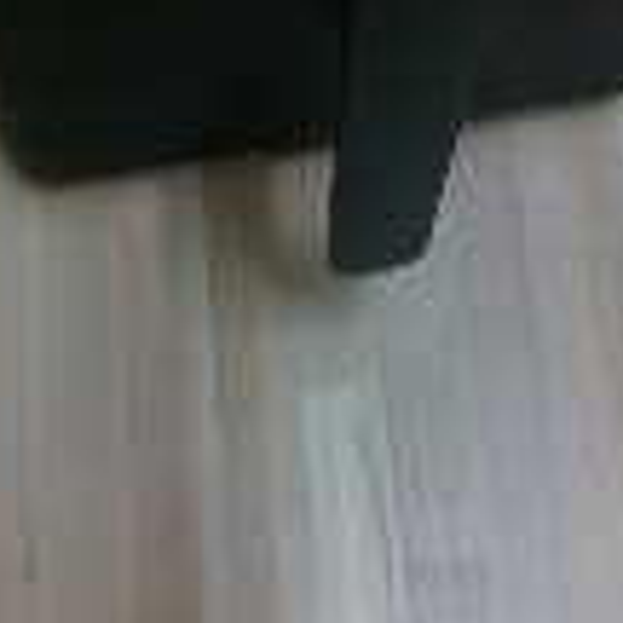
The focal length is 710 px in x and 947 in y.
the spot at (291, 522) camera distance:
0.26 m
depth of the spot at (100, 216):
0.29 m
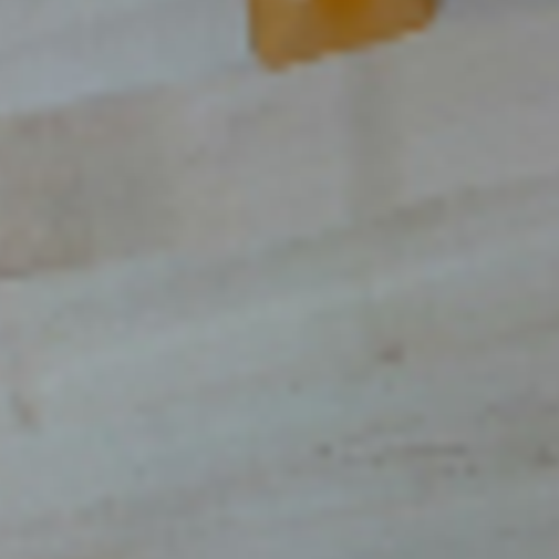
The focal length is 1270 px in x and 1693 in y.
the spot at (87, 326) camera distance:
0.29 m
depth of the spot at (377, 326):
0.29 m
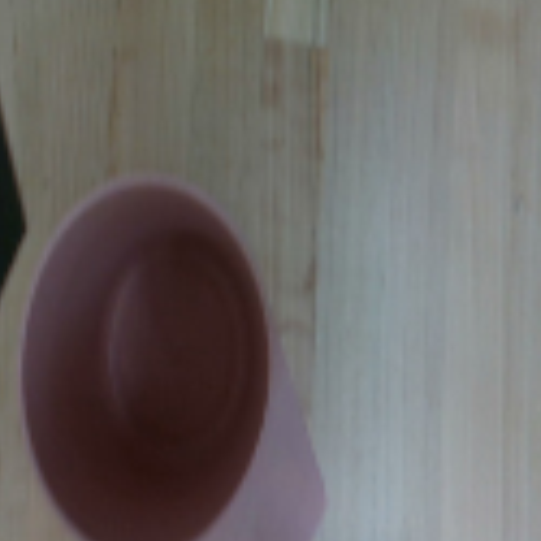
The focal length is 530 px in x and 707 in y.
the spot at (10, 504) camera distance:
0.26 m
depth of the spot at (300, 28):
0.26 m
